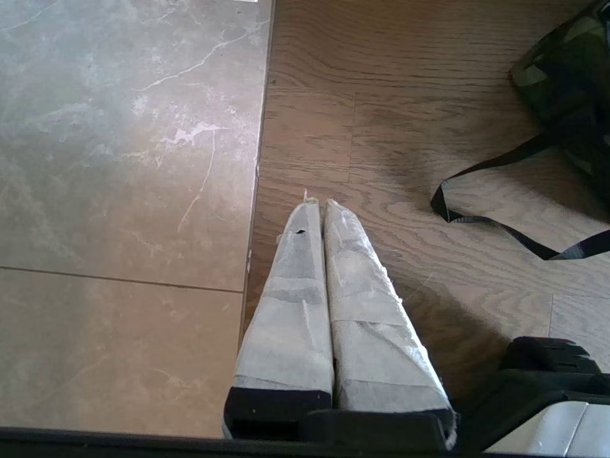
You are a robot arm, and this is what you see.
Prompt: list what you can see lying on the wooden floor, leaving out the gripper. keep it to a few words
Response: a camo bag with a black strap

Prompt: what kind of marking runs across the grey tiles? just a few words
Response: pale, marble-like veins

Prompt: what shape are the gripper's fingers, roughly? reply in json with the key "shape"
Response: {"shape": "tapered wedge"}

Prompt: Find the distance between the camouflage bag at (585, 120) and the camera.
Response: 49.9 centimetres

